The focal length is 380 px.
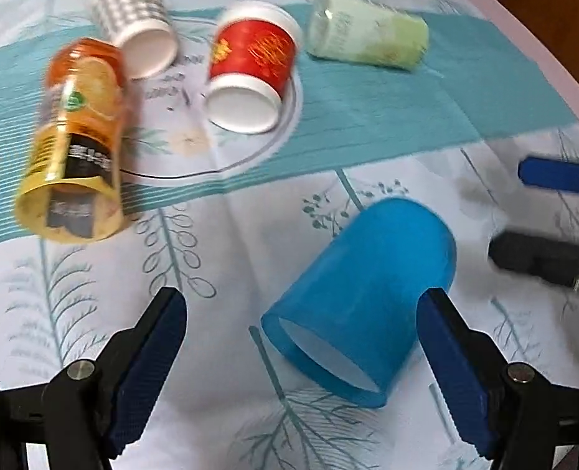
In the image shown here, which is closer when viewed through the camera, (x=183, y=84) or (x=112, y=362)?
(x=112, y=362)

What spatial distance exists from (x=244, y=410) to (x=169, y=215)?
0.123 meters

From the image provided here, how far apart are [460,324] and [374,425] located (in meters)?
0.126

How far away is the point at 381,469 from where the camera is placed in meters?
0.179

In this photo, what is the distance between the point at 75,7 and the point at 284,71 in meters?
0.270

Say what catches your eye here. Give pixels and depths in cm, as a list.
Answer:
- blue cup [365, 303]: 16.5 cm

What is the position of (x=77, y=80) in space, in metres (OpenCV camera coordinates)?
(-0.126, -0.088, 0.187)

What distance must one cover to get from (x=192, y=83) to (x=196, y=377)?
0.721 feet

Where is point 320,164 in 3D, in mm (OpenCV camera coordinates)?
(22, -50, 269)

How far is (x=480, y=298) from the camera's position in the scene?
242mm

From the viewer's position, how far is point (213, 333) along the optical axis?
0.657 ft

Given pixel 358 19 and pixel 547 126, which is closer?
pixel 358 19

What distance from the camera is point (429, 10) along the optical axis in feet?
1.448

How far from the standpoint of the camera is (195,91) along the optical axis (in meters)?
0.280

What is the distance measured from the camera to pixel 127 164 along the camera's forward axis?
0.783 feet

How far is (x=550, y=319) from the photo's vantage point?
9.66 inches

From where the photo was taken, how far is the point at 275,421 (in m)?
0.184

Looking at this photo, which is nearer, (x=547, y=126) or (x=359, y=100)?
(x=359, y=100)
